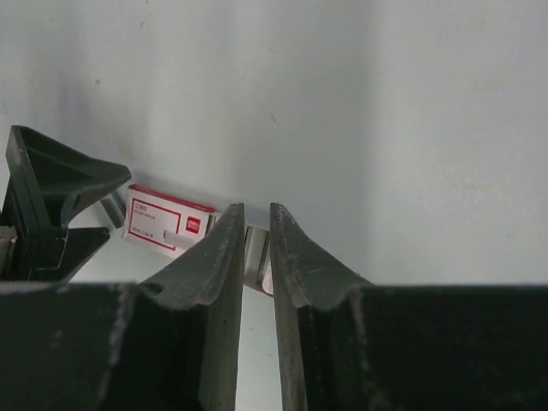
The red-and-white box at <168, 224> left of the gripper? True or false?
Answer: true
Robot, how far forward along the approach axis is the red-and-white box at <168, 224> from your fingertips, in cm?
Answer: 6.7
